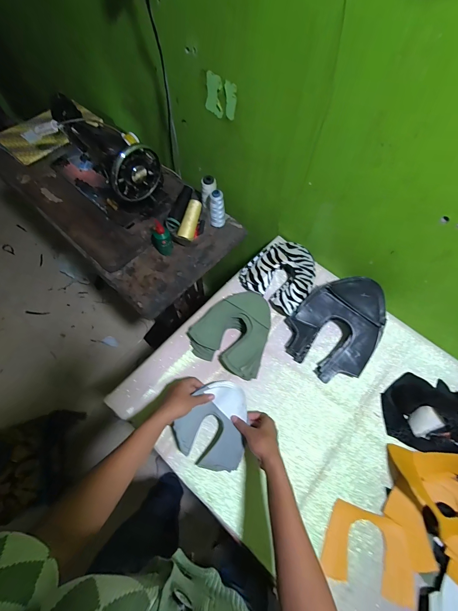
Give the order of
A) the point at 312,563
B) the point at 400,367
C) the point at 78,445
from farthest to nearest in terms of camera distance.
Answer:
the point at 78,445 → the point at 400,367 → the point at 312,563

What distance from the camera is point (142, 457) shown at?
0.450 meters

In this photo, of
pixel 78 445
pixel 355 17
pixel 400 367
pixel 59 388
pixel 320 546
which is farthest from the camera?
pixel 59 388

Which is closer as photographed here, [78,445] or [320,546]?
[320,546]

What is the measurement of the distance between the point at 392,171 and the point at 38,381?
1.738m

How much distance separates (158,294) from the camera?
2.458 ft

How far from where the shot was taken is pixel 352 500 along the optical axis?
561 mm

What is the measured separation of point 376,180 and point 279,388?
464mm

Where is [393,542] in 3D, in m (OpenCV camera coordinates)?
(0.306, 0.442, 0.532)

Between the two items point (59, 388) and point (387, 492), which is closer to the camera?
point (387, 492)

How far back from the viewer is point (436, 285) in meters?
0.586

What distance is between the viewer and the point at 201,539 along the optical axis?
109.3 centimetres

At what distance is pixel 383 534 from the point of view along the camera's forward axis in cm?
53.8

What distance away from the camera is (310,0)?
416 mm

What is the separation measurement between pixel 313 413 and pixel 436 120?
55.5 centimetres

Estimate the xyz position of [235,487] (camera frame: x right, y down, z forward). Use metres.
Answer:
(0.014, 0.364, 0.571)

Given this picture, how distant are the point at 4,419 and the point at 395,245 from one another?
1861 millimetres

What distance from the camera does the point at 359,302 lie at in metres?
0.639

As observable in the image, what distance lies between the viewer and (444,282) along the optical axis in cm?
57.0

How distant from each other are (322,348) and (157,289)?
17.58 inches

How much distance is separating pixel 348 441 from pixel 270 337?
275 millimetres

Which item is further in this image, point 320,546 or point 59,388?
point 59,388

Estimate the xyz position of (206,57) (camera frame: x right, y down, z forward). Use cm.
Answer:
(-4.8, -53.2, 61.1)
